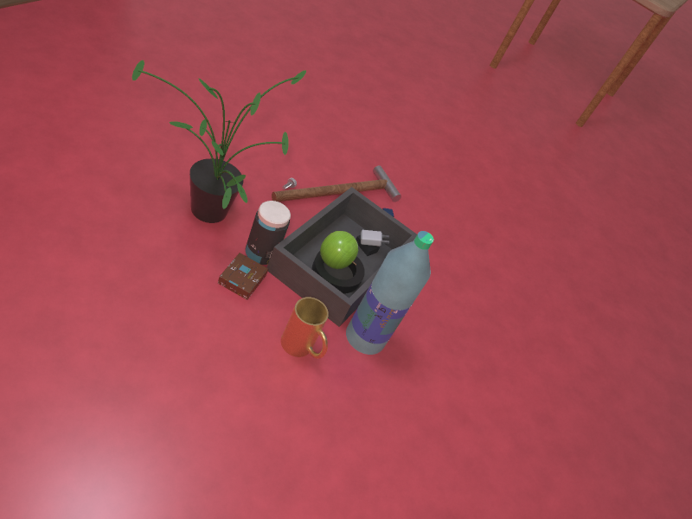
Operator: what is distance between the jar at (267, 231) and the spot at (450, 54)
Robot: 1.34 m
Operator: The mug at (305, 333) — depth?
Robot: 1.18 m
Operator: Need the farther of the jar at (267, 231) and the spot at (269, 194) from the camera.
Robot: the spot at (269, 194)
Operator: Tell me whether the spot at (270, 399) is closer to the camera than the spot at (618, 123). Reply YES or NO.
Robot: YES
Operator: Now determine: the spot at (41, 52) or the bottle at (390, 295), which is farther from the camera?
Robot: the spot at (41, 52)
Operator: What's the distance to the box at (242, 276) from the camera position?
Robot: 1.29 m
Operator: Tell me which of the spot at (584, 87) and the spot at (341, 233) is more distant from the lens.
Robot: the spot at (584, 87)
